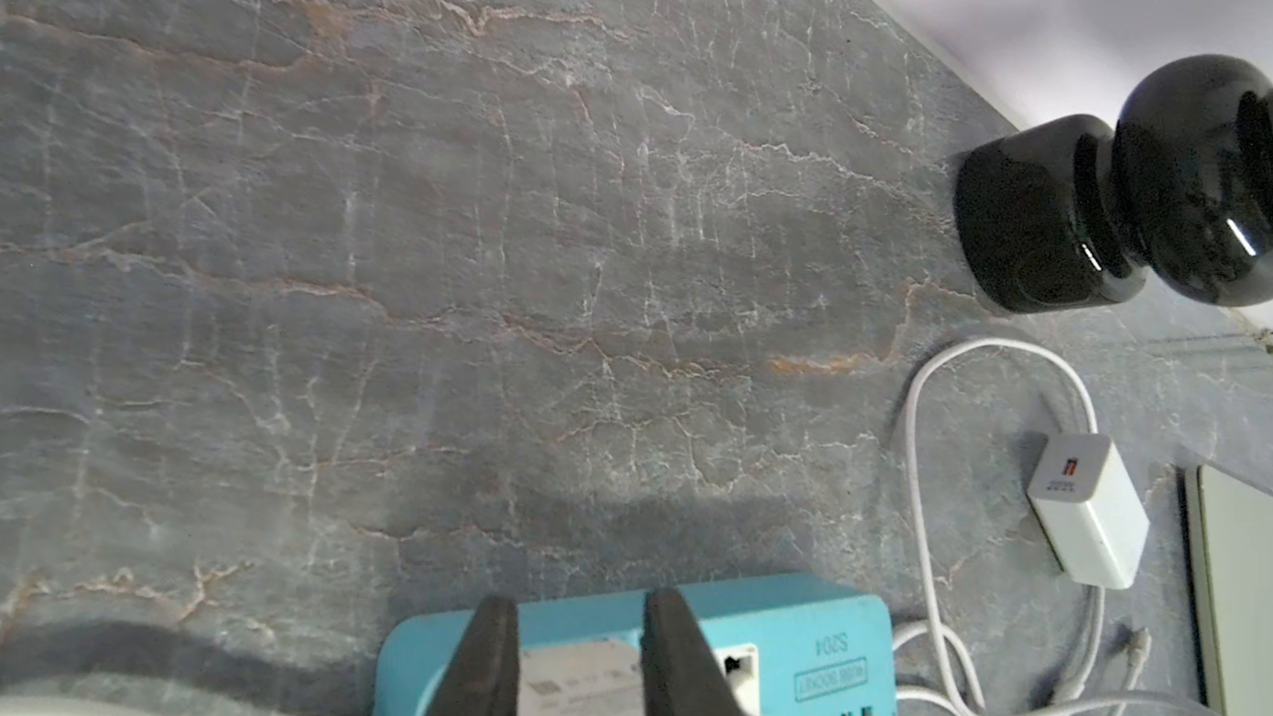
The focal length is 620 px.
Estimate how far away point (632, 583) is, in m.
0.192
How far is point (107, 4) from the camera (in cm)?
14.7
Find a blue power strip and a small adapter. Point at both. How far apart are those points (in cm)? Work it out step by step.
Blue power strip: pixel (810, 631), depth ~ 18.1 cm
Small adapter: pixel (1080, 489), depth ~ 30.2 cm
Gap in the image plane ~ 18.0 cm
Depth gap = 30.2 - 18.1 = 12.1 cm
Straight-line distance = sqrt(gap in the image plane**2 + depth gap**2) = sqrt(18.0**2 + 12.1**2) = 21.7 cm
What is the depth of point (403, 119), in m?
0.179
